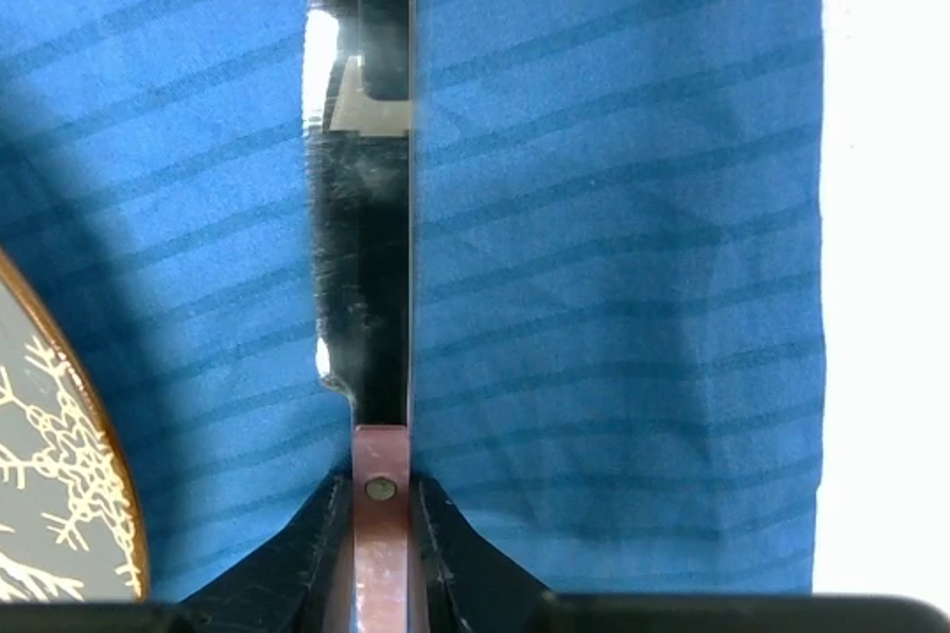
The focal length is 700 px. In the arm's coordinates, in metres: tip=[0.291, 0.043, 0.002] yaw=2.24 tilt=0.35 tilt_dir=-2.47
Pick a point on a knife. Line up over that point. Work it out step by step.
Knife: pixel (369, 237)
Where the gripper would land: (379, 489)
Offset right in the image ≈ -0.001 m
Offset up in the image ≈ 0.057 m
Image right, in the arm's axes = (cos(yaw), sin(yaw)) = (cos(2.24), sin(2.24)) = (-0.620, 0.784)
Image up, in the arm's axes = (-sin(yaw), cos(yaw)) = (-0.784, -0.620)
Move = offset right × image right + offset up × image up = -0.001 × (-0.620, 0.784) + 0.057 × (-0.784, -0.620) = (-0.044, -0.036) m
Target = tip + move = (0.291, 0.043) + (-0.044, -0.036) = (0.247, 0.007) m
Length of the move = √((-0.044)² + (-0.036)²) = 0.057 m
Already lined up (within 0.02 m)? 0.057 ≥ 0.02, so no
